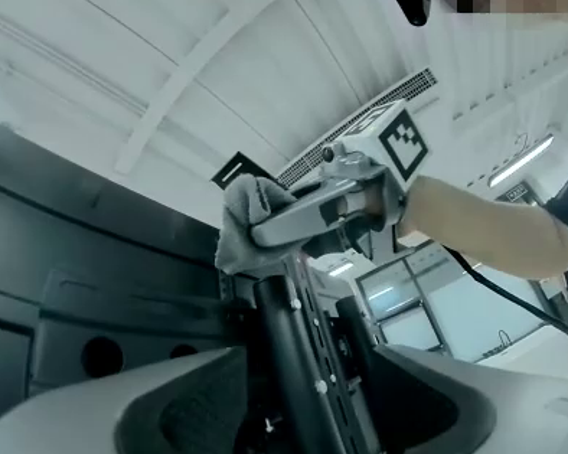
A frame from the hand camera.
Prompt: If you measured from the camera, would the spot at (467, 330) or the cloth located at (244, 218) be closer?
Response: cloth located at (244, 218)

Prompt: how far between the pole located at (306, 428) and the cloth located at (244, 218)
Measure in metres.
Response: 0.20

Prompt: Do you think the pole located at (306, 428) or the spot at (160, 235) is closer to the camera?
Response: pole located at (306, 428)

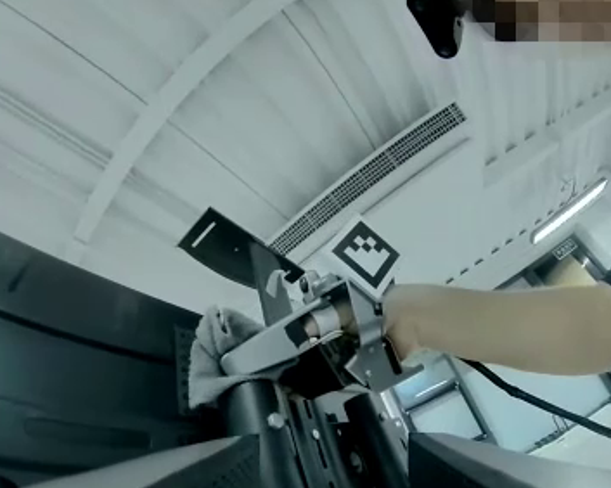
Prompt: If you measured from the camera, would the spot at (154, 274) or the cloth located at (208, 359) be closer?
Response: cloth located at (208, 359)

Prompt: how far between the cloth located at (208, 359) and the spot at (260, 232)
Measure in metres.
Response: 1.71

Prompt: Do you think the spot at (137, 165) or the spot at (260, 232) is closer to the camera?
Response: spot at (137, 165)

